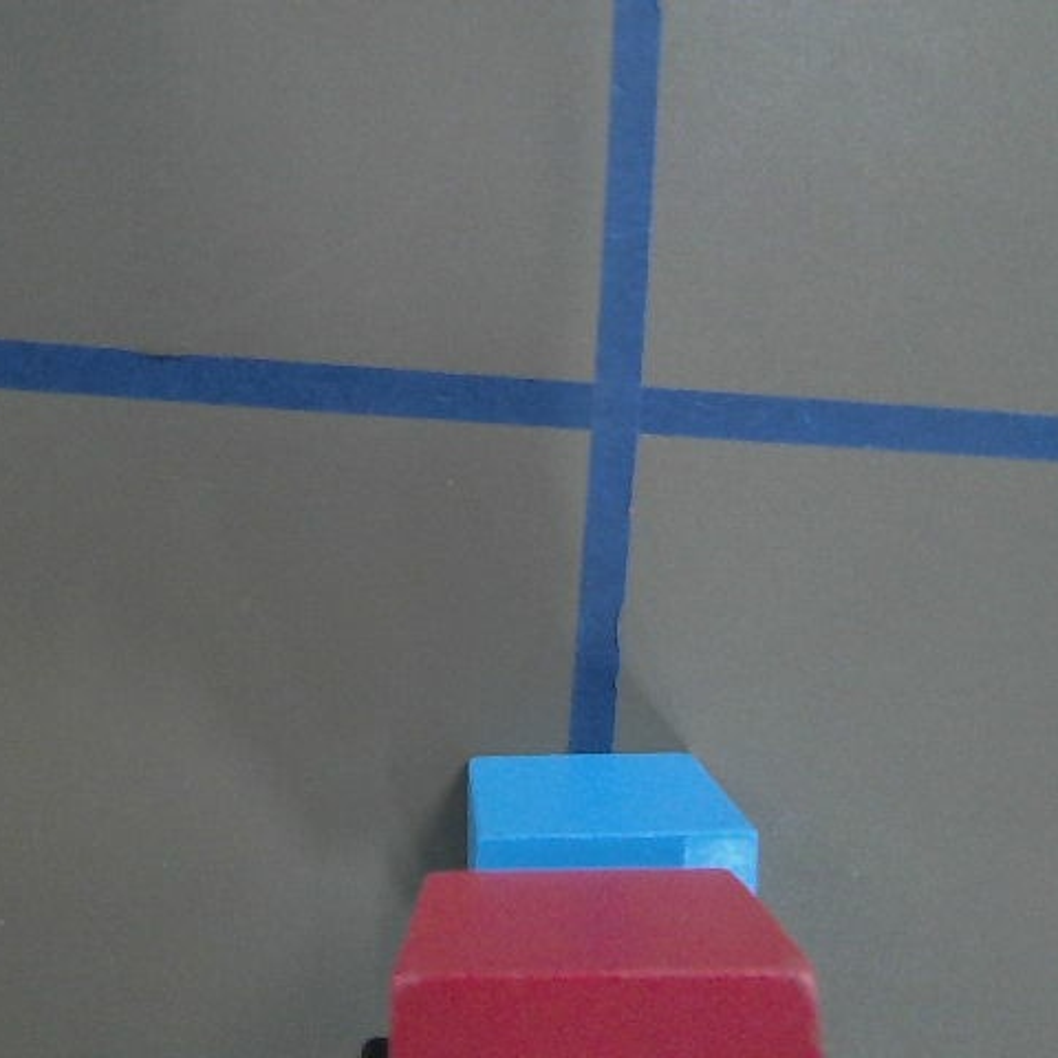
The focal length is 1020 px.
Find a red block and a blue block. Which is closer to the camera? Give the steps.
Red block: pixel (523, 964), depth ≈ 12.5 cm
Blue block: pixel (695, 816), depth ≈ 18.2 cm
Compare the depths: 12.5 < 18.2
Closer: red block
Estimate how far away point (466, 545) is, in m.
0.215
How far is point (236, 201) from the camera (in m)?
0.206
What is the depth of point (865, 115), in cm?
21.2
